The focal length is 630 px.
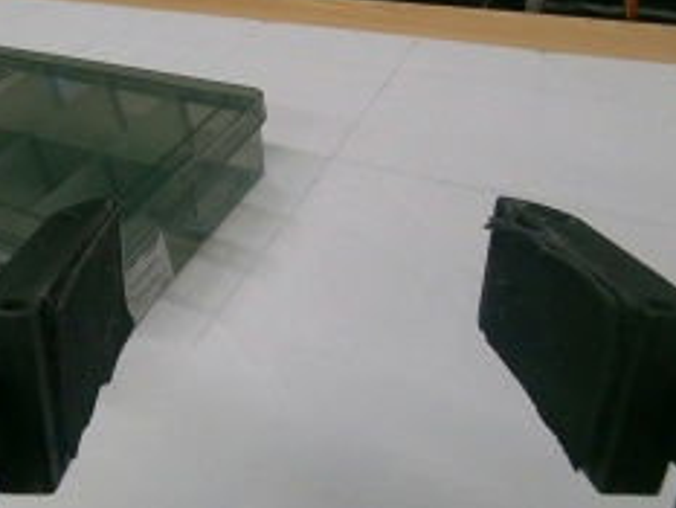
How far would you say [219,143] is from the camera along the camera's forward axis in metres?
0.275

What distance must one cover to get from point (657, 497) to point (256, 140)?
0.703 feet

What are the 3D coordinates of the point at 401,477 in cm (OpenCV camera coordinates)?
(2.0, 7.2, 21.2)

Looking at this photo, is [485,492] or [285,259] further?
[285,259]

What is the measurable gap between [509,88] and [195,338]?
0.244m

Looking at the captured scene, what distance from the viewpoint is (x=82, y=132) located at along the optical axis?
321 millimetres

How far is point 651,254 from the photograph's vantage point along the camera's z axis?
284 millimetres

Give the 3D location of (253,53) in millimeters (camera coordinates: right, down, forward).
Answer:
(-60, -141, 434)

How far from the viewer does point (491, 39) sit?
0.469m

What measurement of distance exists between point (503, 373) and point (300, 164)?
0.154 meters

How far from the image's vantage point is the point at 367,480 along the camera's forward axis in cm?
21.1

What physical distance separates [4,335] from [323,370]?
182 mm

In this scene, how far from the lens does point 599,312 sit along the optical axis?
8.0cm

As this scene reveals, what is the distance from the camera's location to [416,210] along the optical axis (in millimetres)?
307

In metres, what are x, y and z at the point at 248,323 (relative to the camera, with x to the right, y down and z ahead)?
(-0.037, 0.028, 0.258)

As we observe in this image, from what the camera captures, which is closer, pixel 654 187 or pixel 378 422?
pixel 378 422

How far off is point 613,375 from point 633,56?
1.378 ft

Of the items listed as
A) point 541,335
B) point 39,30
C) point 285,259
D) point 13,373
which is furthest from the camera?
point 39,30

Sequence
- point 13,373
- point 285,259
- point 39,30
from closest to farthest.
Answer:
point 13,373 < point 285,259 < point 39,30

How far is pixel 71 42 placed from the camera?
46.7cm

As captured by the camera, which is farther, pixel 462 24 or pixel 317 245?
pixel 462 24

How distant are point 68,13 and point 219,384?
0.420 meters

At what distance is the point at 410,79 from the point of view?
0.398 meters
